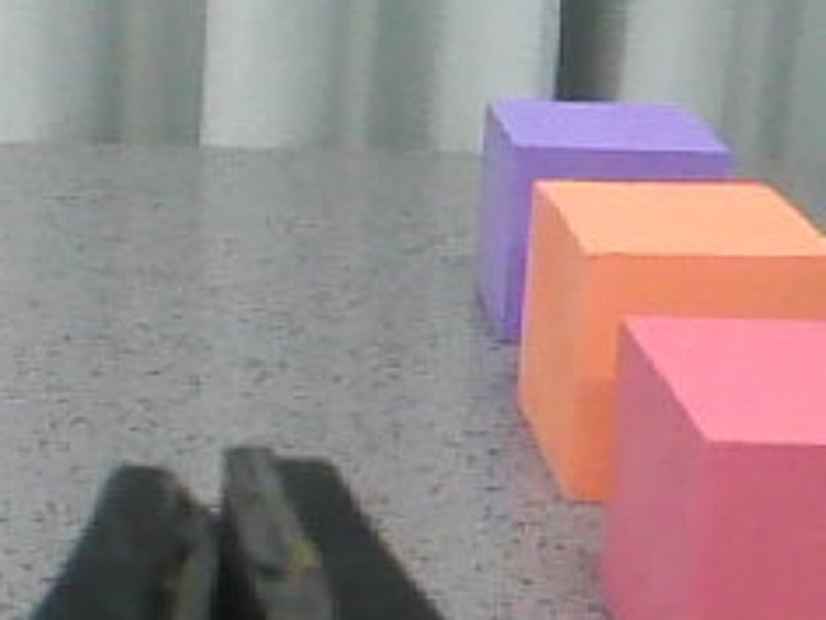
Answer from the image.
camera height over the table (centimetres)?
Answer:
~17.5 centimeters.
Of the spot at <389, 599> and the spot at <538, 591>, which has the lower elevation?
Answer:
The spot at <538, 591>.
